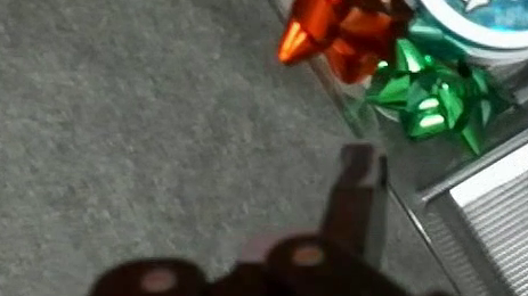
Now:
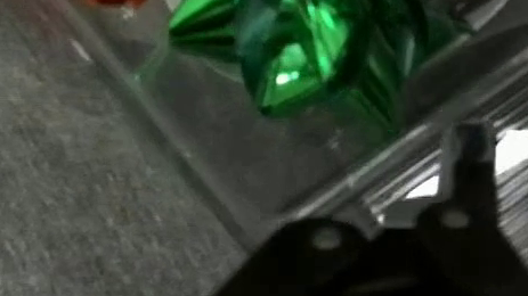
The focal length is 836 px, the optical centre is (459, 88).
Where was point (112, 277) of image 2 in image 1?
hidden
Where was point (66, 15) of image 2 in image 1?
[318, 81]
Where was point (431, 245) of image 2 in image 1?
on the gripper
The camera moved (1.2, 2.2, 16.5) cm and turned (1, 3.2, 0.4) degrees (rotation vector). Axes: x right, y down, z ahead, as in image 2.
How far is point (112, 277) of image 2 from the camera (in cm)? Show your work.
Same point in image 1: hidden, so can't triangulate
Depth by eye ~ 21.5 cm
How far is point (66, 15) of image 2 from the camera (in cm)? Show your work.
Same point in image 1: (318, 81)
Lens distortion: small
Without the rotation = (318, 81) rotated by (-1, -3.2, -0.4) degrees = (269, 97)
Disparity in x = 269 - 66 = 203 px
Pixels from centre = 269 - 459 = -190 px
Depth = (focal length * move right - pixels from centre * move ahead) / disparity = (836 * 1.2 - (-190) * 16.5) / 203 = (1003.2 - (-3135)) / 203 = 4138.2 / 203 = 20.4 cm
